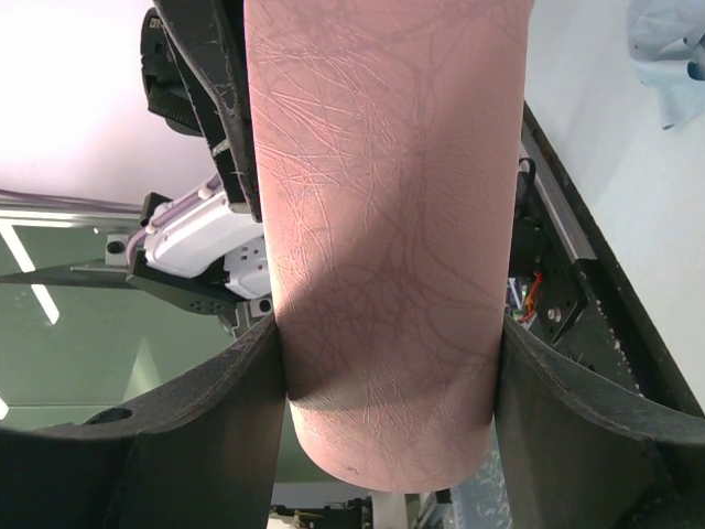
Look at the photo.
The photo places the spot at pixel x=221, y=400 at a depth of 9 centimeters.
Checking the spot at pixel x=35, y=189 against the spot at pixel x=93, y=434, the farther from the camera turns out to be the spot at pixel x=35, y=189.
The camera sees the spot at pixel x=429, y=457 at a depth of 12 centimeters.
